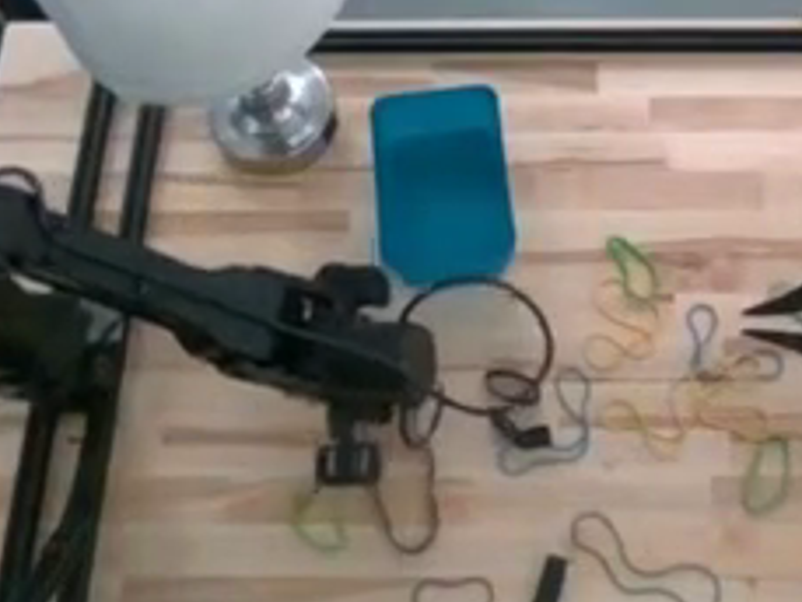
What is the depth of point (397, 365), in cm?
80.5
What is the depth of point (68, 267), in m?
0.70
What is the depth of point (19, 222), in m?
0.68
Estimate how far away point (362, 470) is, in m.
0.91
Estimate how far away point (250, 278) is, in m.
0.78
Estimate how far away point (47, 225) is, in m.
0.70
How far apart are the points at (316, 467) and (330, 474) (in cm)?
1.4
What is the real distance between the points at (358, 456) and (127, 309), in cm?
25.1
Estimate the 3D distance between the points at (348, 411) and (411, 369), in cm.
13.7
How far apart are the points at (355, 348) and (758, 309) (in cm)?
31.3
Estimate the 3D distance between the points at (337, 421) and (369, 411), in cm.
3.0
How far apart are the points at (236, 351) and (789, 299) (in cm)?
41.2
